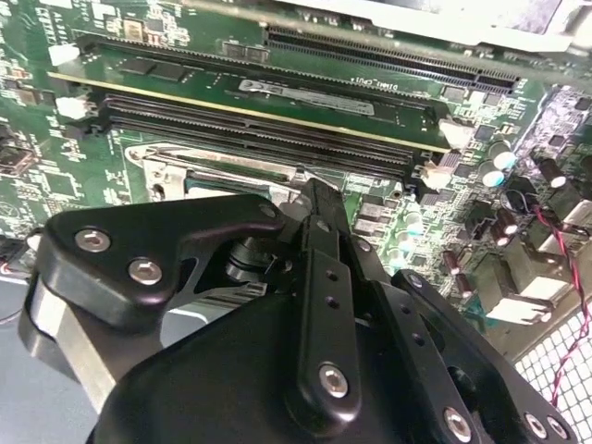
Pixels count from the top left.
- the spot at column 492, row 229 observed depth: 17.6 centimetres
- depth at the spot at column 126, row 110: 15.8 centimetres
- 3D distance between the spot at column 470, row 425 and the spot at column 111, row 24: 16.7 centimetres
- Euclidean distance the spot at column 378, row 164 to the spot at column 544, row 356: 12.5 centimetres
